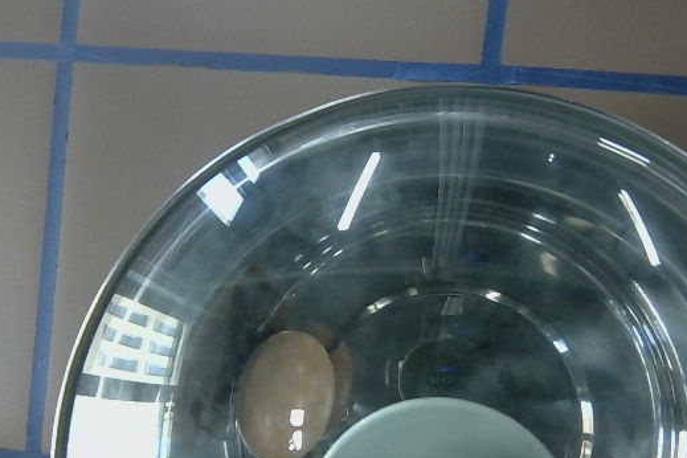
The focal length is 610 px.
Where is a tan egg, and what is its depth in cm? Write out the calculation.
Position in the image: (285, 383)
Opposite edges: (236, 397), (334, 397)
Size in pixels = 334 − 236 = 98 px
Physical size ≈ 4.2 cm
Depth = focal length × physical size / size in pixels = 610 × 4.2 / 98 = 26.1 cm
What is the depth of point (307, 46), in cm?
33.7
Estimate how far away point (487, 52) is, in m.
0.327
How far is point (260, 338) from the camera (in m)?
0.267
